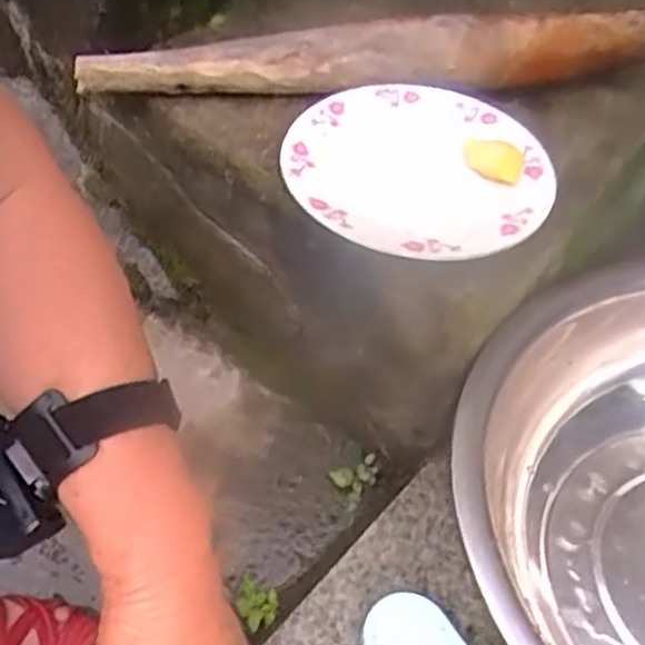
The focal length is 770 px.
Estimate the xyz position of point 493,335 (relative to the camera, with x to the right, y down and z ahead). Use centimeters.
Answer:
(10.6, 0.8, 48.4)

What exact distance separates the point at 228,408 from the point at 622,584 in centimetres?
32.4

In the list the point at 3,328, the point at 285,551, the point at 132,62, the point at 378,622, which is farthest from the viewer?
the point at 285,551

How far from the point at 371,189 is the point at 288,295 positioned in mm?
117

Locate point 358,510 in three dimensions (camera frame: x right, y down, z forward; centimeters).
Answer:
(2.8, 14.5, 59.7)

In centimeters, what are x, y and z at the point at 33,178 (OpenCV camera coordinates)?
(-12.5, -6.3, 33.0)

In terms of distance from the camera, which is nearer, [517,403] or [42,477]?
[42,477]

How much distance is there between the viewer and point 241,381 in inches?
26.34

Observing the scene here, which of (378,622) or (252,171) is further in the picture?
(252,171)

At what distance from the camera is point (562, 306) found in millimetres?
543

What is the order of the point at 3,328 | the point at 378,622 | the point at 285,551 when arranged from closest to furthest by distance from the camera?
1. the point at 3,328
2. the point at 378,622
3. the point at 285,551

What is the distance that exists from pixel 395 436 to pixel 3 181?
13.83 inches

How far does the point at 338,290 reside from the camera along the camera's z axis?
521 mm

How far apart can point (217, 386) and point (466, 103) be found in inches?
12.23

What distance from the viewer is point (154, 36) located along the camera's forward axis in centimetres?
57.8

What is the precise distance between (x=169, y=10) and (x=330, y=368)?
30.2 cm

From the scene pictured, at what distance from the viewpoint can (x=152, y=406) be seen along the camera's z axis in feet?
1.17

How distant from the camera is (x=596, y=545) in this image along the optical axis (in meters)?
0.53

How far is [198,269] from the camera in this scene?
652mm

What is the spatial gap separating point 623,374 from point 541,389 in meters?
0.06

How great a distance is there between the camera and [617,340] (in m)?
0.55

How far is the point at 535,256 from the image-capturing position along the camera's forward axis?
0.51 meters
